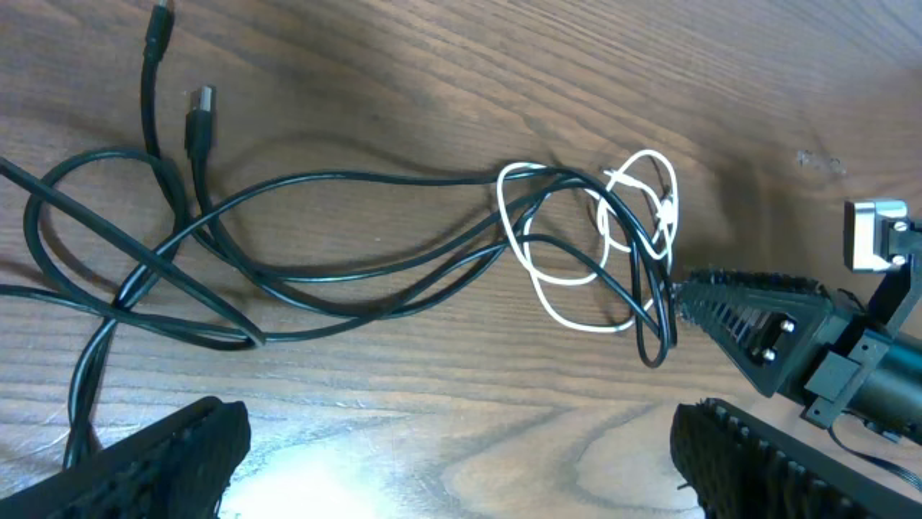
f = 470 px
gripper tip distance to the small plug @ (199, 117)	212 millimetres
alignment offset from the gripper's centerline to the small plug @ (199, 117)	left 130 millimetres, up 35 millimetres
